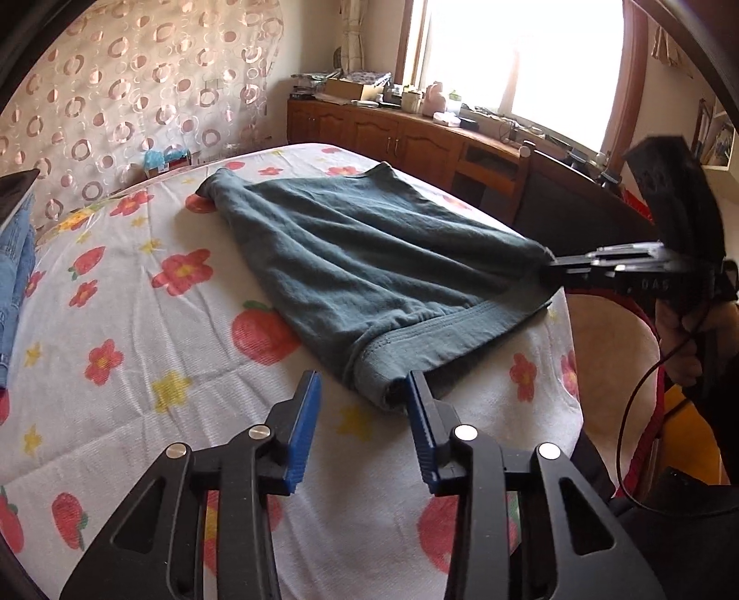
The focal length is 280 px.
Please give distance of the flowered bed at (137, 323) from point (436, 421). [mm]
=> Around 187 millimeters, point to point.
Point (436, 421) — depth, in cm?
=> I'd say 8.2 centimeters.
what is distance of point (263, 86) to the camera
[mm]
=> Somewhere near 1405 millimeters.
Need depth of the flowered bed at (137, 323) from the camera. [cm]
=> It's 14.8 centimeters away.
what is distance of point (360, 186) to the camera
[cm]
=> Roughly 30.1 centimeters.
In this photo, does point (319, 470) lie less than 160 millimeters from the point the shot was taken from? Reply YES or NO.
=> YES
